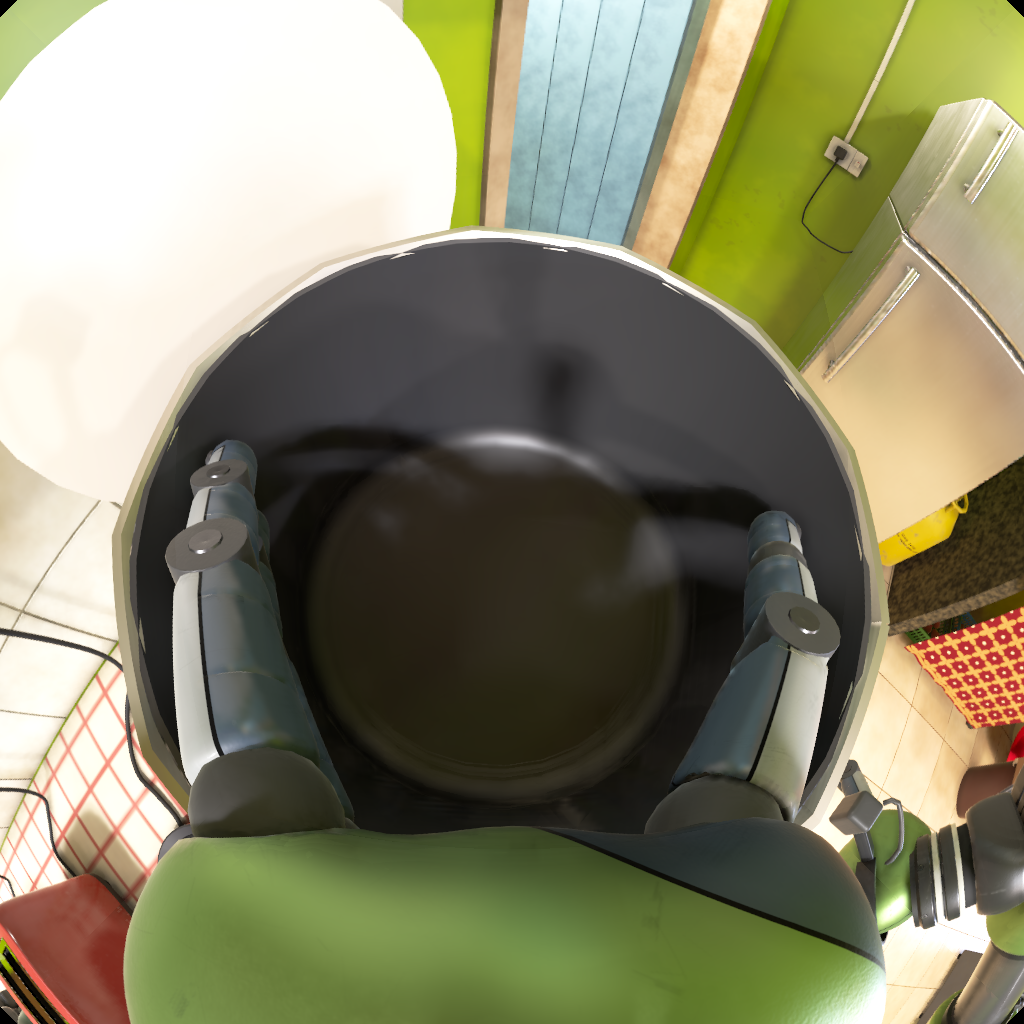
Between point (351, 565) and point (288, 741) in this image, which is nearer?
point (288, 741)

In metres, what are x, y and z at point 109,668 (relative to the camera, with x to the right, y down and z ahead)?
(-0.466, 0.181, 0.317)

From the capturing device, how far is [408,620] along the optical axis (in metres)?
0.197

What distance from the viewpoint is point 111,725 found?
0.291 m

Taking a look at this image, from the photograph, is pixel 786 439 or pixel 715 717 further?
pixel 786 439

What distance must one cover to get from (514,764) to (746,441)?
17.0 cm

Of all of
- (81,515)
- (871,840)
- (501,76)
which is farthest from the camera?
(501,76)

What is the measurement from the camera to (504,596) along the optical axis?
20.6cm

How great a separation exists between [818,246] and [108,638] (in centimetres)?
194.4

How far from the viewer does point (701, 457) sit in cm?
17.3

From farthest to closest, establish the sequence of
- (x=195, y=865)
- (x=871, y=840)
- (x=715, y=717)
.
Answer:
(x=871, y=840), (x=715, y=717), (x=195, y=865)

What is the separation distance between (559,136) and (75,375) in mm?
1535

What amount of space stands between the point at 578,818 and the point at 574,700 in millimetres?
65

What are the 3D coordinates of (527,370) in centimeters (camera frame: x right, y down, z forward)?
(0.7, -6.7, 19.5)

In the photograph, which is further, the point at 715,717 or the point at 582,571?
the point at 582,571

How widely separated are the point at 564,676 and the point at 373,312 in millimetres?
177

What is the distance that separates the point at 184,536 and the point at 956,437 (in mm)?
1197

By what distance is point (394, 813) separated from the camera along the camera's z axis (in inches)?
4.65

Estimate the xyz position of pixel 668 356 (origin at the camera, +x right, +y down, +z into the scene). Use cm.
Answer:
(6.2, -6.2, 15.5)

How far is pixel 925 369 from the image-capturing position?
0.565 m

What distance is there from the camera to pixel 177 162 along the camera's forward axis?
8.0 centimetres

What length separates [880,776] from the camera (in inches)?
39.48

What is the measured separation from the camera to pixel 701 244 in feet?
4.287
